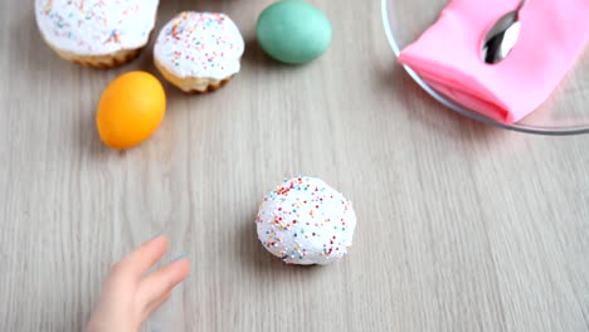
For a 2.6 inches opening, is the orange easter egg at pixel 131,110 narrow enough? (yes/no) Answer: Yes.
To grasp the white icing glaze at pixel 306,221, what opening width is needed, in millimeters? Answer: 62
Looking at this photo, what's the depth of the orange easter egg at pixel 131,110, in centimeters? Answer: 55.7
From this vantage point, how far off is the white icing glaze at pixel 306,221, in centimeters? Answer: 52.9
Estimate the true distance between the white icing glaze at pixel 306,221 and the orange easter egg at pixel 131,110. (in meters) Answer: 0.141
